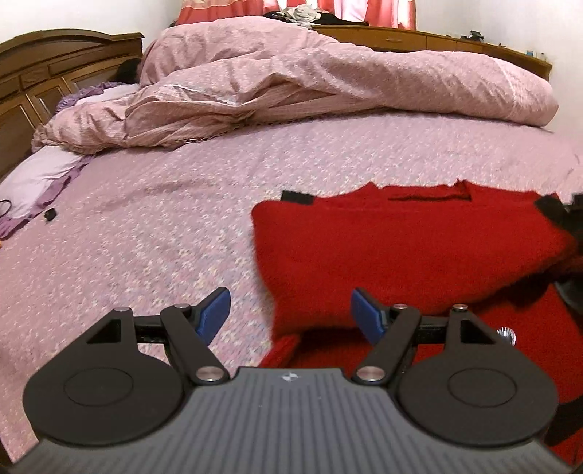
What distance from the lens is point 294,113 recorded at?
1.939 ft

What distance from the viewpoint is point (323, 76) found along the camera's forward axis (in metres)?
0.546

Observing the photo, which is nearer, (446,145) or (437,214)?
(437,214)

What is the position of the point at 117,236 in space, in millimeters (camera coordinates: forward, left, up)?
(325, 243, -9)

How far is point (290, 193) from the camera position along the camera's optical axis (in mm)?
310

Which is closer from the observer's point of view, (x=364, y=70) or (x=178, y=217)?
(x=178, y=217)

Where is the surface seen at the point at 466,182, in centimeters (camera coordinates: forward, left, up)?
(32.9, -25.1, 6.7)

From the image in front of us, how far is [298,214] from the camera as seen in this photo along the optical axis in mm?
261

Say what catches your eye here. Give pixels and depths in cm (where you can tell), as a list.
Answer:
- rumpled pink duvet [292,84]: 54.7 cm
- red knit sweater [401,255]: 22.0 cm
- lilac pillow [36,175]
- pink floral bed sheet [146,237]: 31.6 cm

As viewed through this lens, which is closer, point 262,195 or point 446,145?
point 262,195

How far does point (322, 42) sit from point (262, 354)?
1328 mm

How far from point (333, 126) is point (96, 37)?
5.249 ft

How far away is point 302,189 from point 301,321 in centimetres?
23.4

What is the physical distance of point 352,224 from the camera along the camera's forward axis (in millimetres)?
254

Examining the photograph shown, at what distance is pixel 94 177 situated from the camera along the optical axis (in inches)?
20.68

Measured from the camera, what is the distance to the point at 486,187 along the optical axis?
315mm

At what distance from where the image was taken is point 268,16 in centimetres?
185.7

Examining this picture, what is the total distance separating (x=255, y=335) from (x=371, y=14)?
268.2 cm
